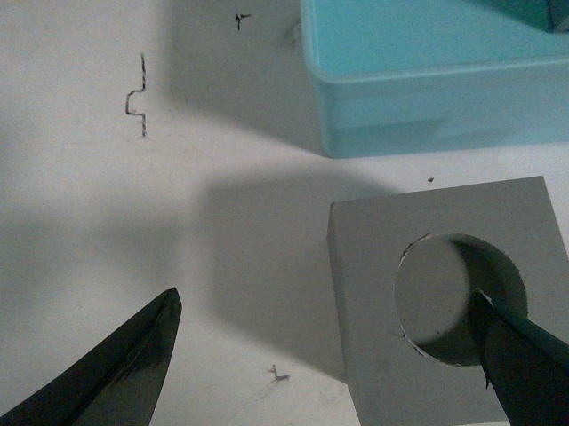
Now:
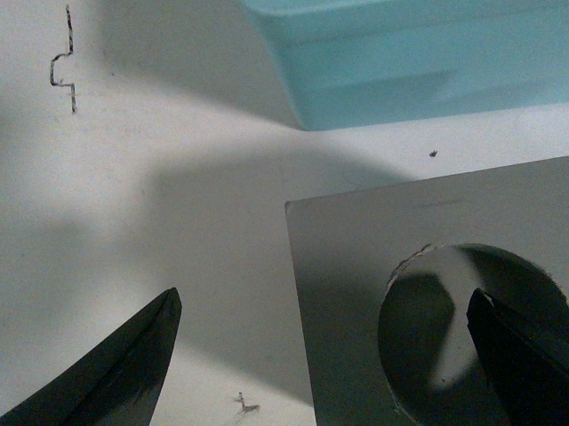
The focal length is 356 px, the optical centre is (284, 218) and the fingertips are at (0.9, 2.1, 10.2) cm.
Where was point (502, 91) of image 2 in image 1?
[481, 134]
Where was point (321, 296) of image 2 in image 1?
[354, 266]
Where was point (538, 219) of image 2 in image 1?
[503, 218]
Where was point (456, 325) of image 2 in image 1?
[447, 293]
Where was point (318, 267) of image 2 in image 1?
[352, 246]
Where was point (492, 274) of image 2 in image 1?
[471, 256]
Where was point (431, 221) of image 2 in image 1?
[430, 218]
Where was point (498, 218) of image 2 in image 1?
[476, 217]
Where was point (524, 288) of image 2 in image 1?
[491, 265]
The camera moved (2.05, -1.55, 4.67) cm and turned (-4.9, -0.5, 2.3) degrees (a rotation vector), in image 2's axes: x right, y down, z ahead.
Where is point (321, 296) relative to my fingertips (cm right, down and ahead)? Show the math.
Same point in image 1: (354, 266)
Lens distortion: small
Without the rotation = (354, 266) rotated by (4.9, 0.5, -2.3) degrees = (358, 232)
Disparity in y = 232 - 296 = -64 px
Pixels from centre = 232 - 218 = 14 px
Depth = (focal length * move down - pixels from centre * move ahead) / disparity = (356 * (-1.55) - 14 * 4.67) / (-64) = (-551.8 - 65.38) / (-64) = -617.18 / (-64) = 9.6 cm
Right of the camera = (x - centre x) * depth / focal length = (321 - 284) * 9.6 / 356 = 1.0 cm
Down from the camera = (y - centre y) * depth / focal length = (296 - 218) * 9.6 / 356 = 2.1 cm
From the fingertips = (right, down, depth) - fingertips = (1.0, 2.1, 9.6) - (0.9, 2.1, 10.2) = (0.1, 0.0, -0.6) cm
Between the fingers? yes
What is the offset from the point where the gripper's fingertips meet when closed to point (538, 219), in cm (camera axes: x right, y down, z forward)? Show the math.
Same point in image 1: (503, 218)
Lens distortion: small
Without the rotation = (503, 218) rotated by (4.9, 0.5, -2.3) degrees = (508, 178)
Disparity in y = 178 - 219 = -41 px
Pixels from centre = 178 - 218 = -40 px
Depth = (focal length * move down - pixels from centre * move ahead) / disparity = (356 * (-1.55) - (-40) * 4.67) / (-41) = (-551.8 - (-186.8)) / (-41) = -365 / (-41) = 8.9 cm
Right of the camera = (x - centre x) * depth / focal length = (538 - 284) * 8.9 / 356 = 6.3 cm
Down from the camera = (y - centre y) * depth / focal length = (219 - 218) * 8.9 / 356 = 0.0 cm
From the fingertips = (right, down, depth) - fingertips = (6.3, 0.0, 8.9) - (0.9, 2.1, 10.2) = (5.4, -2.1, -1.3) cm
Between the fingers? no
